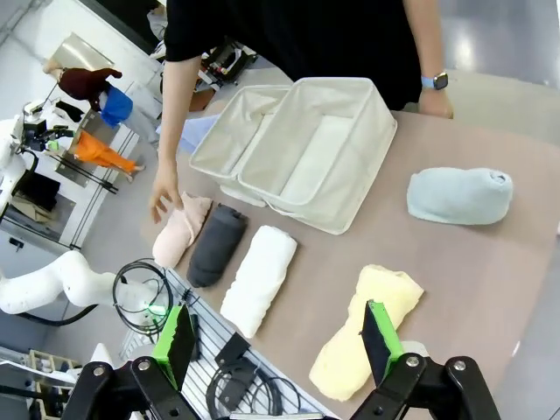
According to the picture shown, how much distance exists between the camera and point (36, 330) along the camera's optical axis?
139.81 inches

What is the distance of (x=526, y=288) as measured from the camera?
37.5 centimetres

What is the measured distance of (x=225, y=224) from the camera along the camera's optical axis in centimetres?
73.4

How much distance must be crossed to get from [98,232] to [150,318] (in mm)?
3372

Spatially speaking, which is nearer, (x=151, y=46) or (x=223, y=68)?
(x=223, y=68)

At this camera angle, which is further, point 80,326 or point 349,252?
point 80,326

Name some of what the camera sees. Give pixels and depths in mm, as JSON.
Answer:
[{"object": "yellow roll", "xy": [344, 352], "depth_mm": 450}]

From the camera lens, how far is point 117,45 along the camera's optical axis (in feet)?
10.86

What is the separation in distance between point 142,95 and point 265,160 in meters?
3.84

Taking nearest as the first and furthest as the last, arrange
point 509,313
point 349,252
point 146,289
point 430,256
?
point 509,313 < point 430,256 < point 349,252 < point 146,289

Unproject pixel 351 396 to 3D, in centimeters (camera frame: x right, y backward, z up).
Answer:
(11.8, -46.8, -30.3)

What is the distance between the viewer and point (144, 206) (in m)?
3.13

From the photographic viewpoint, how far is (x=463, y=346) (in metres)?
0.40

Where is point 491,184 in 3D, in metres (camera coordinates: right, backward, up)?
(0.233, -0.298, 0.036)

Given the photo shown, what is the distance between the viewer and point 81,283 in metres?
0.80

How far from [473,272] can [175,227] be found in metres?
0.75

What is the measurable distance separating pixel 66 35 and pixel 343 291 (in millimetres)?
4293

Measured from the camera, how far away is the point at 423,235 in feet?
1.69
